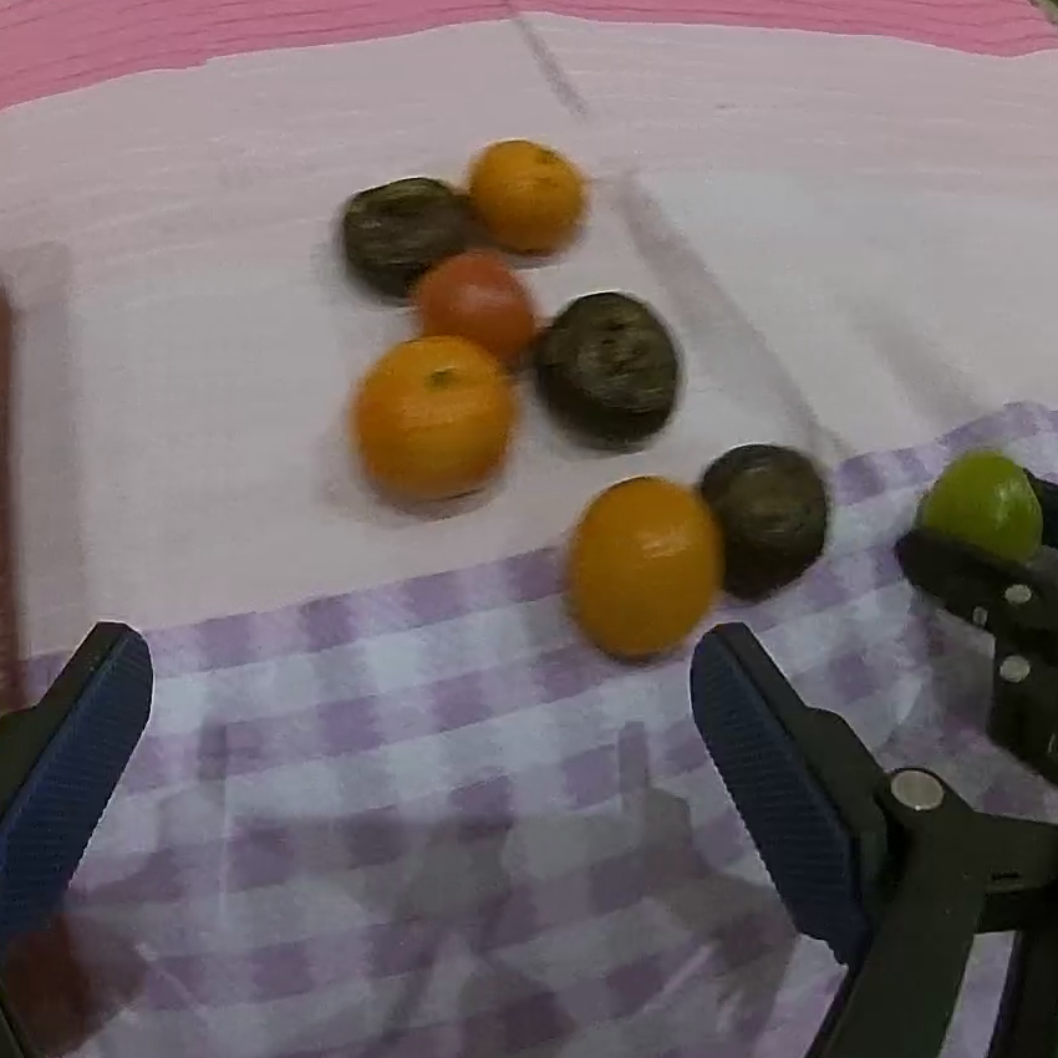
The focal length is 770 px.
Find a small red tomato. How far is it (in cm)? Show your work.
Position in the image: (471, 294)
Edges: (419, 278), (535, 322)
Span in the image = √((535 − 419)² + (322 − 278)²) = 124 px
Physical span ≈ 3.3 cm
Depth = focal length × physical span ÷ span in the image = 770 × 3.3 ÷ 124 = 20.5 cm
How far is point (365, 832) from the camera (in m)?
0.15
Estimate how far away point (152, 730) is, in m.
0.16
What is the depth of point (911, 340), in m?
0.23
